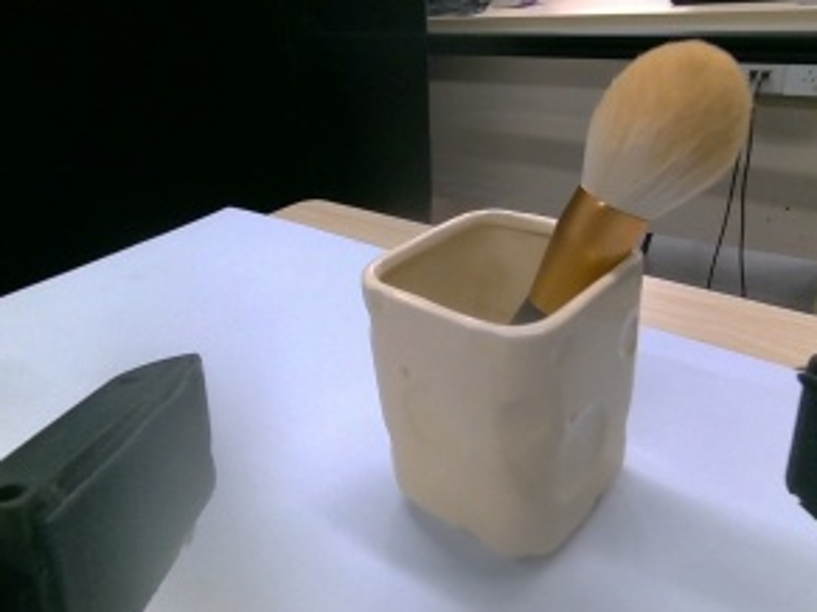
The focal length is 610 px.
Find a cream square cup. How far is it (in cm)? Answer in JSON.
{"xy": [506, 397], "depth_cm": 18.8}
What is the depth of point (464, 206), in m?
1.818
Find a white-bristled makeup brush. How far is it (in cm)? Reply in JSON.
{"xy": [666, 130], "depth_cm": 17.4}
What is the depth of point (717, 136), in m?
0.177
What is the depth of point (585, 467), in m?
0.224
